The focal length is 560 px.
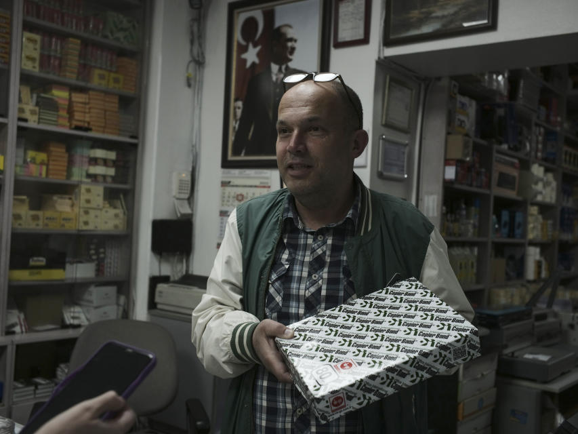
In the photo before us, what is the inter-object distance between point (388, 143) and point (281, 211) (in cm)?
185

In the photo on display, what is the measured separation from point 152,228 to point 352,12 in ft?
6.31

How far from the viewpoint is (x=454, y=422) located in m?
3.15

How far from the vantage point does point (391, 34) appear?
122 inches

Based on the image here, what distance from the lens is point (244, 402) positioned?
1480 mm

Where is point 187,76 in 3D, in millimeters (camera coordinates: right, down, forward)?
(-729, -1009, 4040)

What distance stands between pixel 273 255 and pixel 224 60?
109 inches

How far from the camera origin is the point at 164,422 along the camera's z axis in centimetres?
368

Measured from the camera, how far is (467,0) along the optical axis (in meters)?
2.83

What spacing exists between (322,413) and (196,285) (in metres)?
2.67

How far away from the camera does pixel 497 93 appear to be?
4.17m

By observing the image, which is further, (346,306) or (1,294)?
(1,294)

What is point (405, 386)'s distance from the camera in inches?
45.2

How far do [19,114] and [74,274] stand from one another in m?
1.11

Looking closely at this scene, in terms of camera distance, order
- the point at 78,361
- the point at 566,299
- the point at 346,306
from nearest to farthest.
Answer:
the point at 346,306, the point at 78,361, the point at 566,299

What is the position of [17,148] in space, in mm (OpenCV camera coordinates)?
(-1693, -426, 3536)

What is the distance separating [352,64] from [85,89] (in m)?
1.89

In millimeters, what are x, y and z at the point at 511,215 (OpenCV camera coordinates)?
(1850, -14, 4642)

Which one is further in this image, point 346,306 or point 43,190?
point 43,190

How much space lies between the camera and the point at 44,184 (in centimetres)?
377

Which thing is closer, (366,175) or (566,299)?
(366,175)

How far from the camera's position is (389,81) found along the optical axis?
3229 millimetres

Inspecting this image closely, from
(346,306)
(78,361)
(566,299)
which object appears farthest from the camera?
(566,299)
